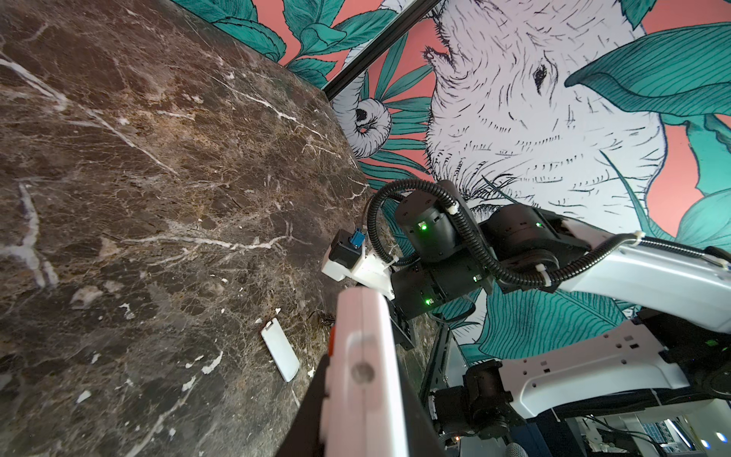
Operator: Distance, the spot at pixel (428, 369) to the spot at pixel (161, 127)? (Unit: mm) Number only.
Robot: 582
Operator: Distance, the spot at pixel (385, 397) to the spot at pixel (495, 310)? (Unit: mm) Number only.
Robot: 765
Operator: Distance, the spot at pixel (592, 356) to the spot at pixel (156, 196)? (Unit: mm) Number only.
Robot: 549
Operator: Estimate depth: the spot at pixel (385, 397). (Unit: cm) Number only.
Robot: 6.0
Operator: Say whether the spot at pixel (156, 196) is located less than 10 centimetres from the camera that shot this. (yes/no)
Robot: No
